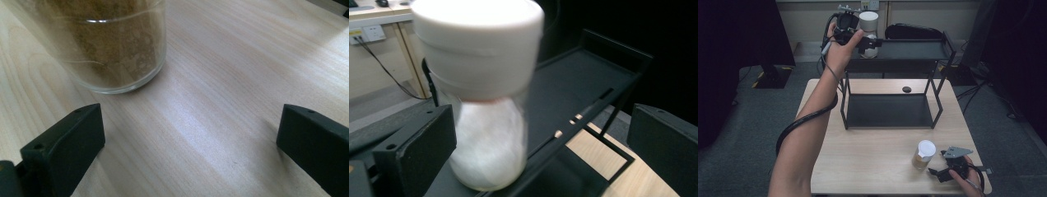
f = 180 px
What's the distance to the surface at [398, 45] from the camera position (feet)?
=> 4.0
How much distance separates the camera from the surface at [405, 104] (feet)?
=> 4.9
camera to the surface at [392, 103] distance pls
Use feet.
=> 4.8
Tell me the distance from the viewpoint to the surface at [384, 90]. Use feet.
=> 4.6
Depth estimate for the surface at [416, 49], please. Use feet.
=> 4.2
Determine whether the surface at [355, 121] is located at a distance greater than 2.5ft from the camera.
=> Yep
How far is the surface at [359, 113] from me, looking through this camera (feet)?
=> 4.4
